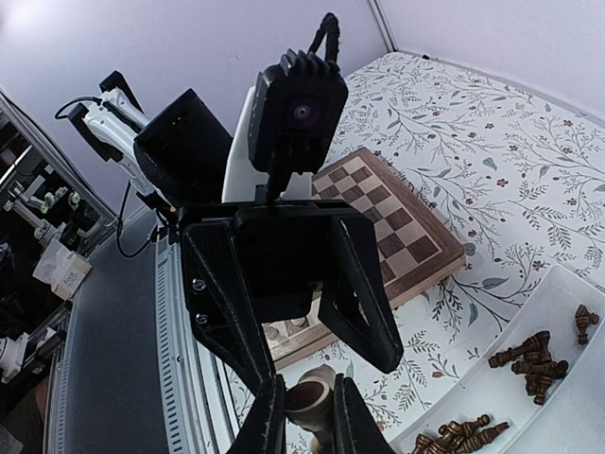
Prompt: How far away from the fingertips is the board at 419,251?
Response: 30.8 cm

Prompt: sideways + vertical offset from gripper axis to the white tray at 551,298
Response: right: 26.4 cm, down: 9.8 cm

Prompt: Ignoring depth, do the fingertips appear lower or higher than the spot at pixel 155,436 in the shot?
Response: higher

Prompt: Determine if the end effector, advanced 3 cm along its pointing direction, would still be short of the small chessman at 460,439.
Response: yes

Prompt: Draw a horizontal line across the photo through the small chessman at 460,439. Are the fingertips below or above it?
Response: above

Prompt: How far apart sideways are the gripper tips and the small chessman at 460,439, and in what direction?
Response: right: 14.0 cm

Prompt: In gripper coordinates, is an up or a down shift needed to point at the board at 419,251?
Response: down

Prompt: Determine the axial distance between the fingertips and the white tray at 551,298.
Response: 14.6 cm

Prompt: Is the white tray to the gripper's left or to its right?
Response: right

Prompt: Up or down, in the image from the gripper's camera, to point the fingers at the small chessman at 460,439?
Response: down

